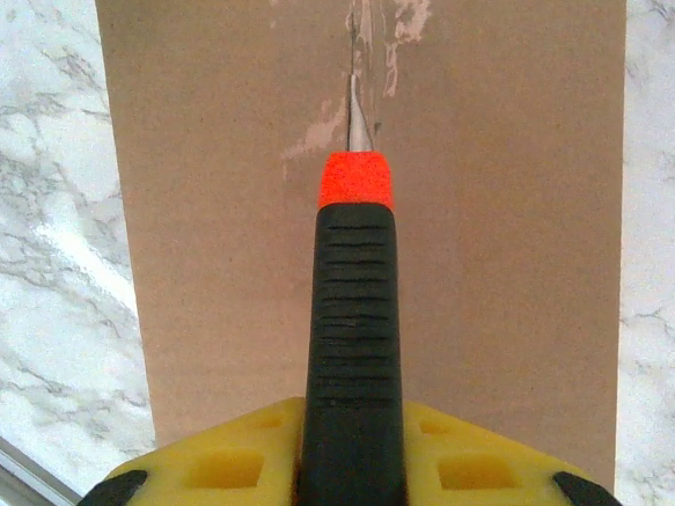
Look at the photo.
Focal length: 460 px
Under 4 cm from the camera, the cutter at <352, 316>? No.
Looking at this photo, what's the depth of point <337, 233>, in centimetres? Its depth is about 7.8 cm.
how far away is point <413, 86> from the cutter at <352, 316>
(in centimetres) Close to 7.4 cm.
